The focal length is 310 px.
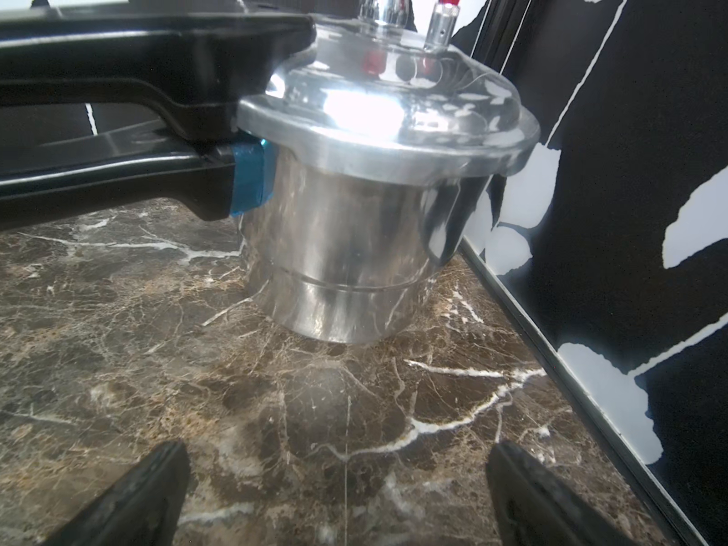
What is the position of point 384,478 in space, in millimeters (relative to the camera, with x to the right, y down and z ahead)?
(10, 102, 164)

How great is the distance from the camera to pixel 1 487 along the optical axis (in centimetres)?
12.1

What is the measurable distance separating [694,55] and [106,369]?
0.418 metres

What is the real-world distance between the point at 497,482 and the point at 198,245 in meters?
0.247

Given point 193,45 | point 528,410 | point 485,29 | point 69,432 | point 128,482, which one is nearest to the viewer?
point 128,482

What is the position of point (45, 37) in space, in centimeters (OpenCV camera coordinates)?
(-8.2, -5.6, 7.1)

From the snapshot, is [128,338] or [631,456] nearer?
[128,338]

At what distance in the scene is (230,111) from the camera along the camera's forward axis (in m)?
0.105

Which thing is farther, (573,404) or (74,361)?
(573,404)

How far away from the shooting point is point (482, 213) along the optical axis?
40.1cm

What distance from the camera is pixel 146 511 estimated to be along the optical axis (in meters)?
0.070

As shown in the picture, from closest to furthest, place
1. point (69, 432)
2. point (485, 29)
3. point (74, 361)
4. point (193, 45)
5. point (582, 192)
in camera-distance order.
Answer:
point (193, 45), point (69, 432), point (74, 361), point (582, 192), point (485, 29)

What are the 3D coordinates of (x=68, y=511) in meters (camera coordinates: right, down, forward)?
(-0.132, 0.099, 0.122)

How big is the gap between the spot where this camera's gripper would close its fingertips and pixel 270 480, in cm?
8.2

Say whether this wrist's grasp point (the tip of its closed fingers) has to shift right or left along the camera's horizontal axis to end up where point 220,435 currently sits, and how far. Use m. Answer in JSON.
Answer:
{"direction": "left", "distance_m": 0.069}

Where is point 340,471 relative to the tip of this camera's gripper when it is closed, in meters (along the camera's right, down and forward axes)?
(-0.004, 0.046, 0.067)

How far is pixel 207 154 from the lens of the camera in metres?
0.105

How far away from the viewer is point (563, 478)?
0.630ft

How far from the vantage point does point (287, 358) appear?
7.76 inches

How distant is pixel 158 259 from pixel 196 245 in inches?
1.21

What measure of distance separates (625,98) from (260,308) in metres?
0.319

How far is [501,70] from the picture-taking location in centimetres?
38.4

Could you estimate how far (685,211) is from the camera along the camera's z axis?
0.763 feet

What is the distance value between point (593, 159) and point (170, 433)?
0.369m

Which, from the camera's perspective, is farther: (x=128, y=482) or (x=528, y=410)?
(x=528, y=410)

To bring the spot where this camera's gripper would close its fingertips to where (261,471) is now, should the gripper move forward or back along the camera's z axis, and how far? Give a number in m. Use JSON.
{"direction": "forward", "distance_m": 0.057}

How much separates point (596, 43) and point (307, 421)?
1.197 feet
